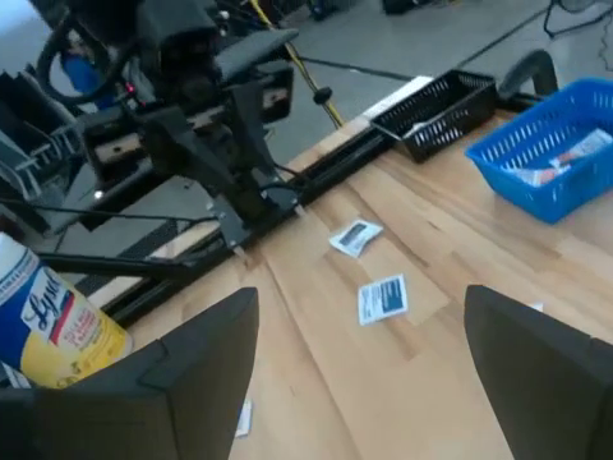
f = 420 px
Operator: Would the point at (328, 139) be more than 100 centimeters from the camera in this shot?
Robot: no
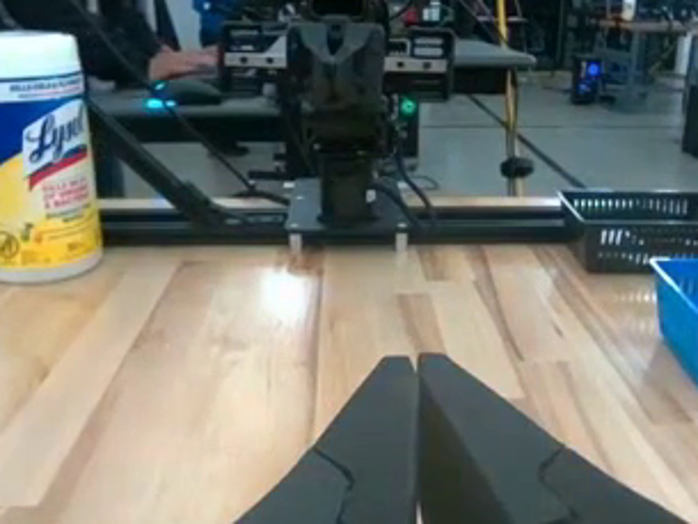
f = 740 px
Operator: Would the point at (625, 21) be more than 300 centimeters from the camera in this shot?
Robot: yes
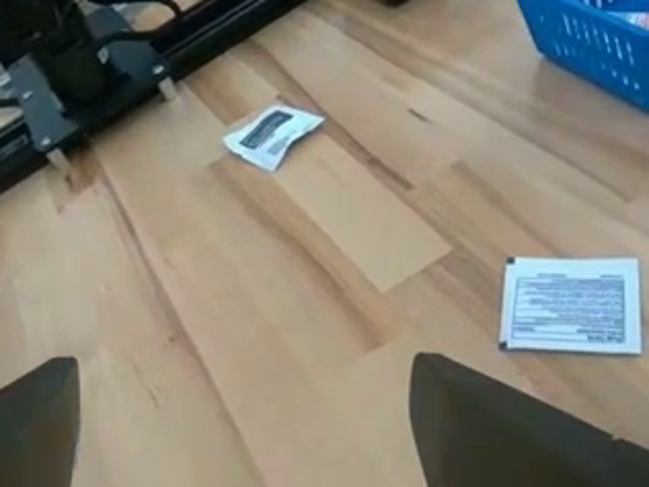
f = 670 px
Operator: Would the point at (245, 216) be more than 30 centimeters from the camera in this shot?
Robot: yes
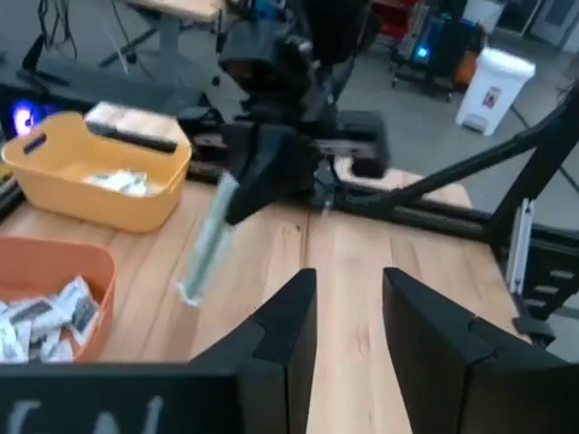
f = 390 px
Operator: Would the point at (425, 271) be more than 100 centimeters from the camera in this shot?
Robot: no
